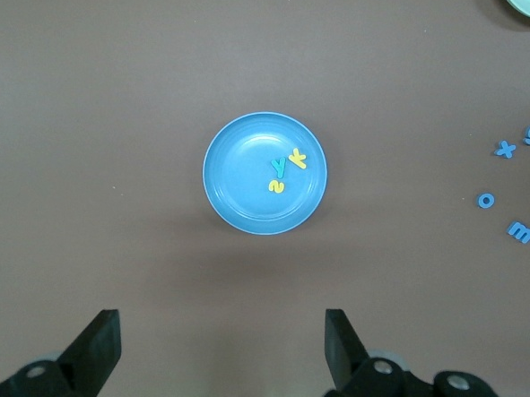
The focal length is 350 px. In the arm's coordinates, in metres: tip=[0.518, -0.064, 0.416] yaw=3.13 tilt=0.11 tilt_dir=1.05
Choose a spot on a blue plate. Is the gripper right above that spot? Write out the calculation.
Blue plate: pixel (259, 188)
Spot straight below the gripper: (253, 176)
Gap right in the image ≈ 0.009 m
Gap up in the image ≈ -0.020 m
Image right, in the arm's axes = (cos(yaw), sin(yaw)) = (cos(3.13), sin(3.13)) = (-1.000, 0.012)
Image up, in the arm's axes = (-sin(yaw), cos(yaw)) = (-0.012, -1.000)
Move = gap right * image right + gap up * image up = 0.009 * (-1.000, 0.012) + (-0.020) * (-0.012, -1.000) = (-0.009, 0.020) m
Target = tip + move = (0.518, -0.064) + (-0.009, 0.020) = (0.509, -0.044) m
Distance to move = sqrt((-0.009)^2 + 0.020^2) = 0.022 m
Lined up (within 0.02 m)? 0.022 >= 0.02, so no
